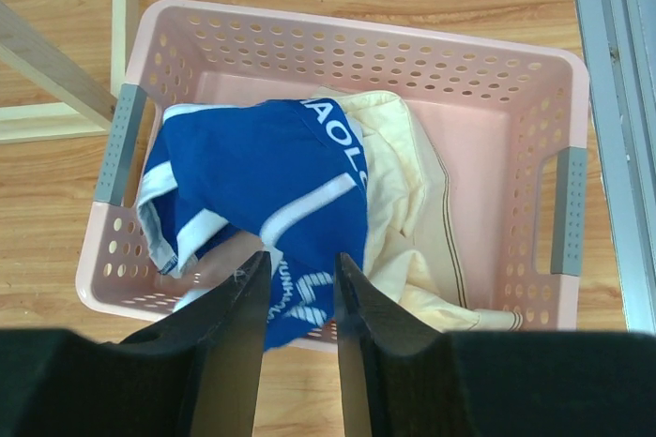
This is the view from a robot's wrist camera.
[request] From the camera's perspective, is 'to the left of the blue underwear at pixel 262,165' a wrong description of where the cream underwear at pixel 412,203 is? Answer in JSON.
[reply] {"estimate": "yes"}
[request] A bar sliding in from the right side of the image would reach which one last, the cream underwear at pixel 412,203 or the blue underwear at pixel 262,165? Answer in JSON.
[reply] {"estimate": "the blue underwear"}
